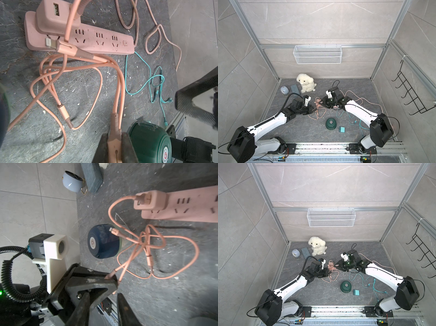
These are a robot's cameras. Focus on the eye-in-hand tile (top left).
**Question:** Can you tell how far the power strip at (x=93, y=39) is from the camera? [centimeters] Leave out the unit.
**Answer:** 20.9

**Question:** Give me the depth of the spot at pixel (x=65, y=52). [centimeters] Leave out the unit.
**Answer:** 9.9

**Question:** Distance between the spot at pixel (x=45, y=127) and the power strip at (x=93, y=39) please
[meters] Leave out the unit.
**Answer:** 0.156

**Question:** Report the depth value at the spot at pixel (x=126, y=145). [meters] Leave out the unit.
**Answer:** 0.066

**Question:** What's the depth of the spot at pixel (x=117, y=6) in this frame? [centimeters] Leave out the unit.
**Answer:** 29.3

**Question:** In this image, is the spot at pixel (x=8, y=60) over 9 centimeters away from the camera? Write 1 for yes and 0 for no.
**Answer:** 1

